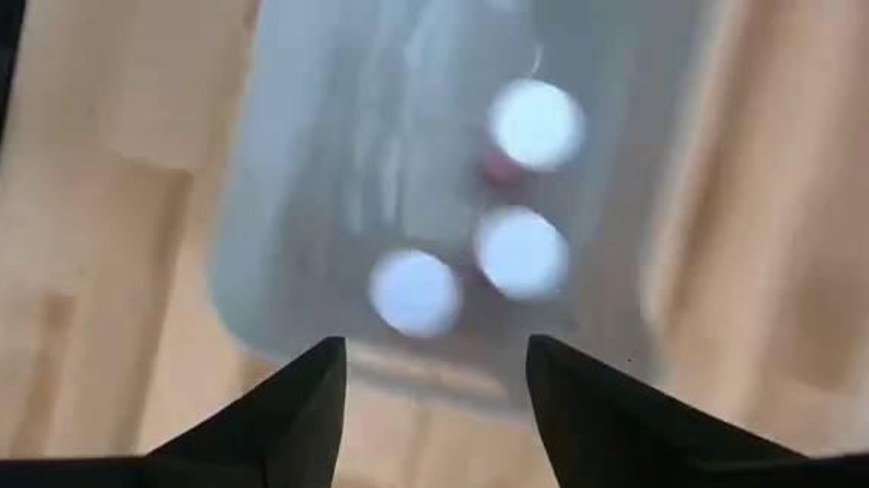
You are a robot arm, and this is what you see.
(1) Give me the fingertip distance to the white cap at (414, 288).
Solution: 4.9 centimeters
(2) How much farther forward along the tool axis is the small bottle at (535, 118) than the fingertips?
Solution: 6.2 centimeters
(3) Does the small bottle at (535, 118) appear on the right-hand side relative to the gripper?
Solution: Yes
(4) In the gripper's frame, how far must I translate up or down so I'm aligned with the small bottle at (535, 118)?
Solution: 4.6 centimeters up
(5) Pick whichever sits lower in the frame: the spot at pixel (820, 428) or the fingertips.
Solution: The spot at pixel (820, 428)
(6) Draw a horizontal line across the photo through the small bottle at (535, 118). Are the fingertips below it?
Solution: Yes
